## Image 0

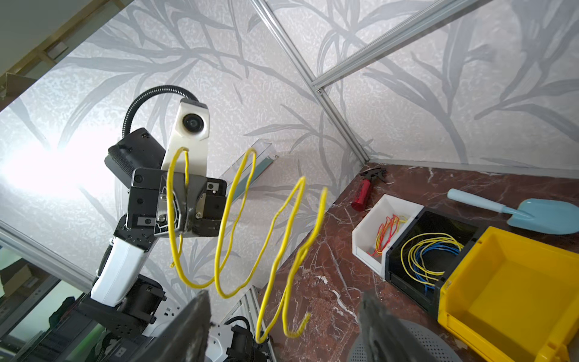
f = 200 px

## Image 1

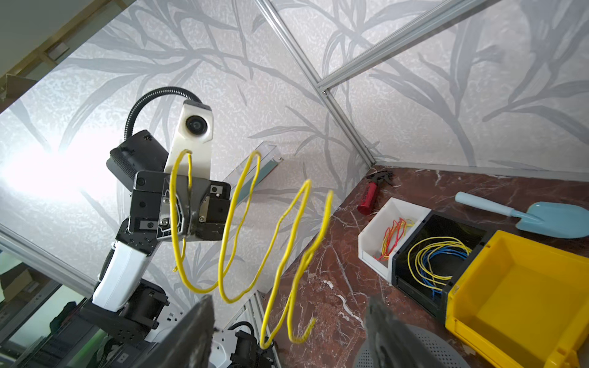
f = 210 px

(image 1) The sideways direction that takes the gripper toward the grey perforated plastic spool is right.
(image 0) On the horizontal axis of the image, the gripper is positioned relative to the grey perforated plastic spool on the left.
